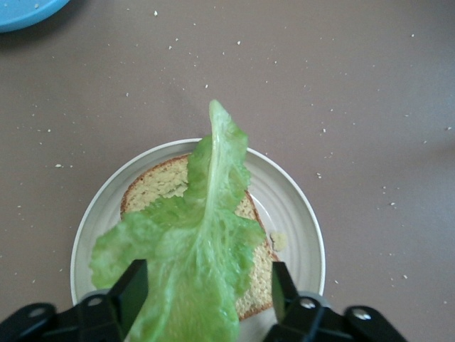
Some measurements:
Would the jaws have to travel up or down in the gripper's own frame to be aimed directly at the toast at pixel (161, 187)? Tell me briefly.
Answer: The gripper should go up.
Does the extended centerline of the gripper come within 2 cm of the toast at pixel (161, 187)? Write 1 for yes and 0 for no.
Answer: 0
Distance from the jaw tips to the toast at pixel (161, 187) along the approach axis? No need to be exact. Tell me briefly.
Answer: Still 7 cm.
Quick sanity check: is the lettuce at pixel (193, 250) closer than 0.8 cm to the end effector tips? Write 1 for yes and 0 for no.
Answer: 0
